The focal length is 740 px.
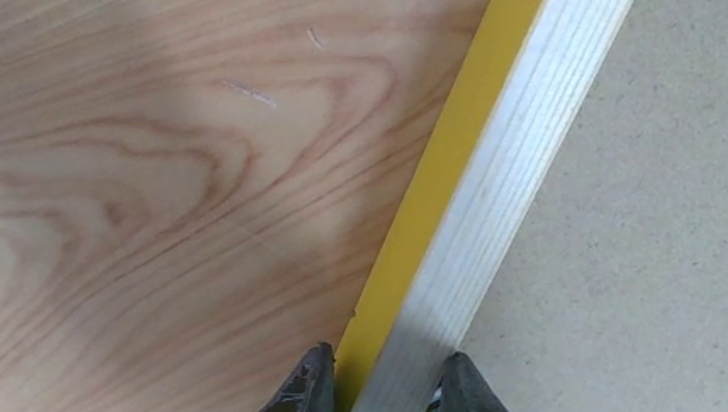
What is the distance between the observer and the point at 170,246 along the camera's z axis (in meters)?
0.139

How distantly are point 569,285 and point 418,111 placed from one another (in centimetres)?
5.0

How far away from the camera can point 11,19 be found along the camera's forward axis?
0.120 m

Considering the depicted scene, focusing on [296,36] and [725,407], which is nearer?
[296,36]

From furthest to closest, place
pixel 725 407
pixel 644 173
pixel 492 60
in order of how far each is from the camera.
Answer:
pixel 725 407, pixel 644 173, pixel 492 60

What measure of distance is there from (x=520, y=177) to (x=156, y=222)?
66mm

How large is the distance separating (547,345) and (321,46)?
0.263 ft

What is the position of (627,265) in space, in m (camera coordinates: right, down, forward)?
(0.057, 0.013, 0.155)

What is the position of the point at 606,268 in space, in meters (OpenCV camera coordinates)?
(0.052, 0.013, 0.154)

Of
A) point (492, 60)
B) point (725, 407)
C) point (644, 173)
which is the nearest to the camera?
point (492, 60)

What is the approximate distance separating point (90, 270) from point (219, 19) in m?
0.052

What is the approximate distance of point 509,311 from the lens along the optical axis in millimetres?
154

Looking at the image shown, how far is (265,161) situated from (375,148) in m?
0.021

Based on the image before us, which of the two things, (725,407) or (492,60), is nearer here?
(492,60)

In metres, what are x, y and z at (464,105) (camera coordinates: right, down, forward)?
(0.018, -0.018, 0.132)

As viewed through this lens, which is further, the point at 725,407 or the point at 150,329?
the point at 725,407

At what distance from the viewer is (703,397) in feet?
0.569

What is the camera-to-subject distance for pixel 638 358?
0.164 meters

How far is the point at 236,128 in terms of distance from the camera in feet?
0.437

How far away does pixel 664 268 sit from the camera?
157 mm

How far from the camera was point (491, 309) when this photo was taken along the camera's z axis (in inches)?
6.00

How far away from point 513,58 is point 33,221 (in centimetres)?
8.8

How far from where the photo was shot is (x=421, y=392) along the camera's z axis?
0.140 metres
